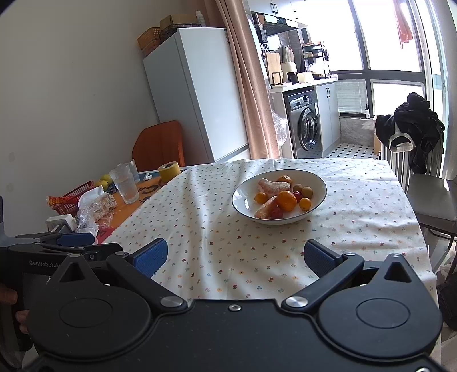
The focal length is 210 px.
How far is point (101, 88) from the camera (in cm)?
115.8
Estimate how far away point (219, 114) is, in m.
1.262
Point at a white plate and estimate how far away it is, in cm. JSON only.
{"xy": [243, 202], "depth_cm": 47.9}
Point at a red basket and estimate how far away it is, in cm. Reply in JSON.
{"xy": [70, 207], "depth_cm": 64.9}
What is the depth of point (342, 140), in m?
2.680
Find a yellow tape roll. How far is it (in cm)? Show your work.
Pixel: (168, 171)
Endpoints: (160, 175), (179, 167)
Apparent size = sqrt((179 - 160)**2 + (175 - 167)**2) = 21 px
Real size ~ 7.7 cm
Distance from the camera = focal length * real size / apparent size = 210 * 7.7 / 21 = 77.0 cm
